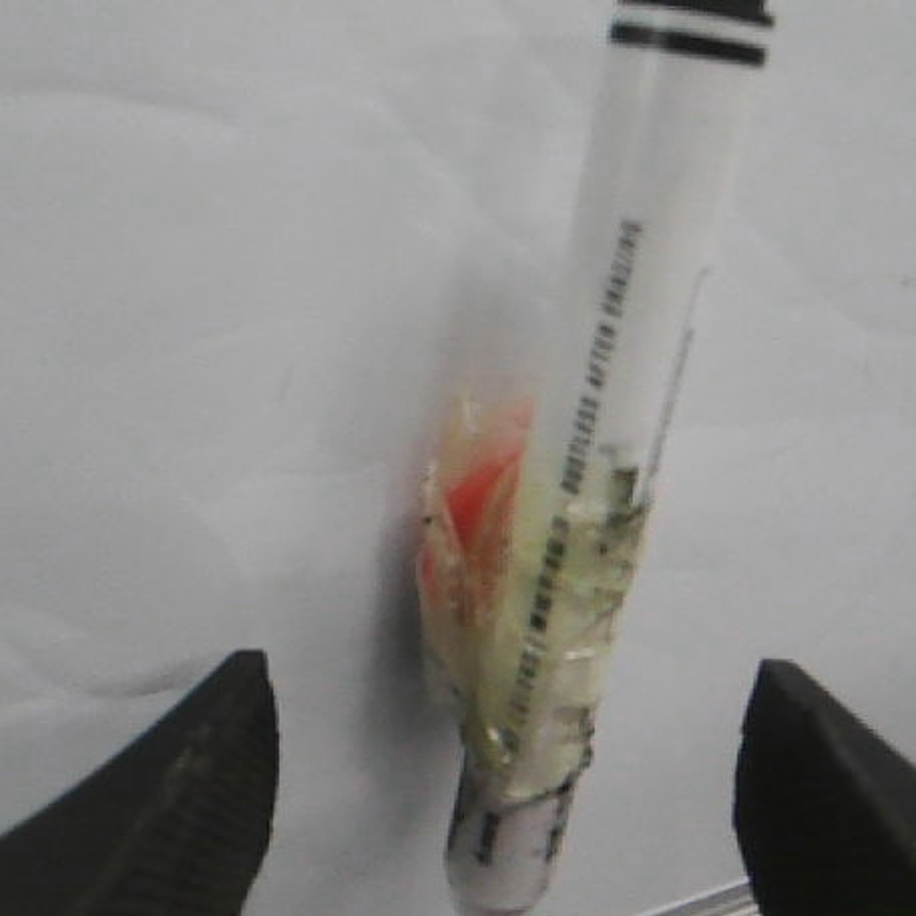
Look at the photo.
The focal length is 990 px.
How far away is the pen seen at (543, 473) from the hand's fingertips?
0.031 metres, roughly.
